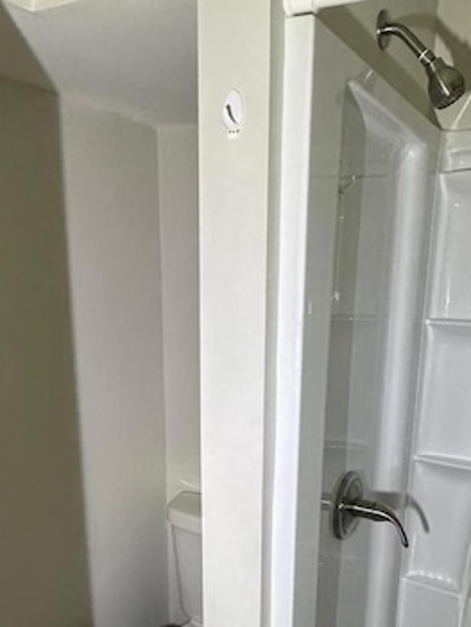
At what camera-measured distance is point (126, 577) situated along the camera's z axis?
79.6 inches

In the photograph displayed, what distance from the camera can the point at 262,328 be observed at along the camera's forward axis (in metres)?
1.03

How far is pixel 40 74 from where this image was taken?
168 cm

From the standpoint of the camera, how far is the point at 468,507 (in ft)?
5.74

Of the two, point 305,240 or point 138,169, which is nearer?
point 305,240

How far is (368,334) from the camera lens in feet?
5.00

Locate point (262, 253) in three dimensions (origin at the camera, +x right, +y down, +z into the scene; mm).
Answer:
(43, -78, 1020)

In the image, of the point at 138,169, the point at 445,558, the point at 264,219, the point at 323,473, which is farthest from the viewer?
the point at 138,169

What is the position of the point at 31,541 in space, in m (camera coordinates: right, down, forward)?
(-0.58, 0.65, 1.72)

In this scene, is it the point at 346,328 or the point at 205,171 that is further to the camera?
the point at 346,328

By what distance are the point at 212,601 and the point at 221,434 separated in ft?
1.06

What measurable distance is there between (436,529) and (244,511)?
0.99 m

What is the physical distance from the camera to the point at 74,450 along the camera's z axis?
186cm

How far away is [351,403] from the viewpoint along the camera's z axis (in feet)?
4.81

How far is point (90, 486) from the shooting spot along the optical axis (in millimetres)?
1905

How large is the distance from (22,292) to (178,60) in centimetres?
68

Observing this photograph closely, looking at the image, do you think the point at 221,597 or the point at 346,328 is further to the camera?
the point at 346,328

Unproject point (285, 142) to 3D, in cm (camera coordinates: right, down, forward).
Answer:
(8, -24, 106)

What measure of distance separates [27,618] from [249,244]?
1324 mm

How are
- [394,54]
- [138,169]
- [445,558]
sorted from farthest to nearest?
1. [138,169]
2. [445,558]
3. [394,54]

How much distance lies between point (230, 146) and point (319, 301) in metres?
0.28

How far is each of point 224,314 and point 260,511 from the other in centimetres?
33

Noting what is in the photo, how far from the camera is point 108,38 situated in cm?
139
